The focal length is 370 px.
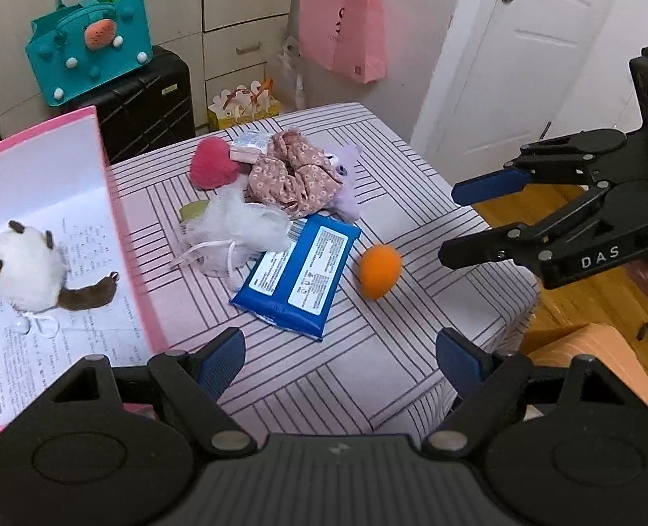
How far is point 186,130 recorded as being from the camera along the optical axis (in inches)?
37.86

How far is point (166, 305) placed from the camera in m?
0.312

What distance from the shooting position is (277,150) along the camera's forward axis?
370 mm

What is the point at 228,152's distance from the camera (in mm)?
386

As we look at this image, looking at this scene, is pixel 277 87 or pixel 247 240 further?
pixel 277 87

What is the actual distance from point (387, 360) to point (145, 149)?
88.3cm

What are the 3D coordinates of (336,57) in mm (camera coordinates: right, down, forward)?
(31, -593, 954)

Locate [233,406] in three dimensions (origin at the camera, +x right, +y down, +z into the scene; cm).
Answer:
(-7.1, 11.4, 27.2)

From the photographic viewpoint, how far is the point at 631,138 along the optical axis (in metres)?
0.171

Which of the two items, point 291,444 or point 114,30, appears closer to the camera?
point 291,444

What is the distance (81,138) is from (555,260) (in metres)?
0.416

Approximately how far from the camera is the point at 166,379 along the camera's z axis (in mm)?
86

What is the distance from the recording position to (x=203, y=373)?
112mm

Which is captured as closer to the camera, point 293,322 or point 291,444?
point 291,444

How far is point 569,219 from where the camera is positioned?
0.156 m

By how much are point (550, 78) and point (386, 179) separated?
1.178 metres

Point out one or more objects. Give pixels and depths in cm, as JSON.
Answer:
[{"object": "pink paper bag", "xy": [343, 33], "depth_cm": 88.9}, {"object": "red heart puff", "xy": [212, 163], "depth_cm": 37.7}, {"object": "floral cloth", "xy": [291, 179], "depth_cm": 34.8}, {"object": "white door", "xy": [531, 40], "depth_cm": 86.7}, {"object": "orange egg-shaped sponge", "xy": [378, 272], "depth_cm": 33.1}, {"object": "pink box", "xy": [76, 230], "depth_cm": 33.5}]

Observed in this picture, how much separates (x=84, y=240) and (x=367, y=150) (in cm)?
36.6
